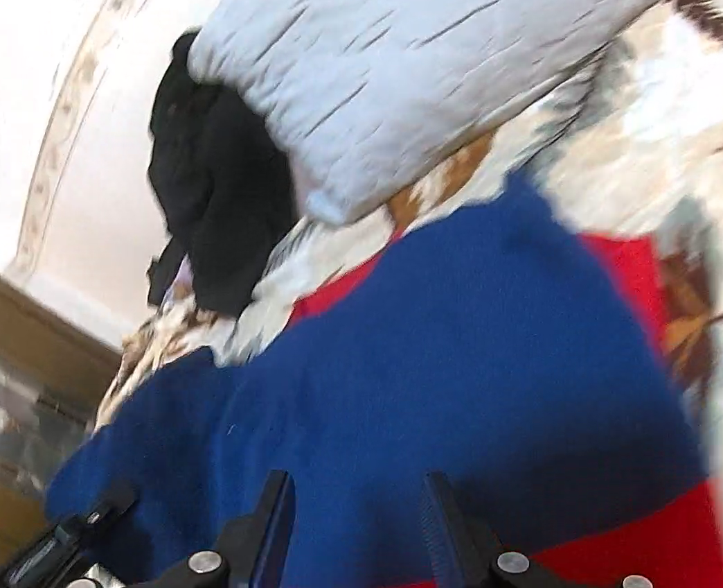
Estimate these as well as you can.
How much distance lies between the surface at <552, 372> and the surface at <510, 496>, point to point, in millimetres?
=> 50 millimetres.
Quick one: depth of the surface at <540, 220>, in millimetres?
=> 209 millimetres.
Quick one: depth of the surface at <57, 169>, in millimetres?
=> 891 millimetres.
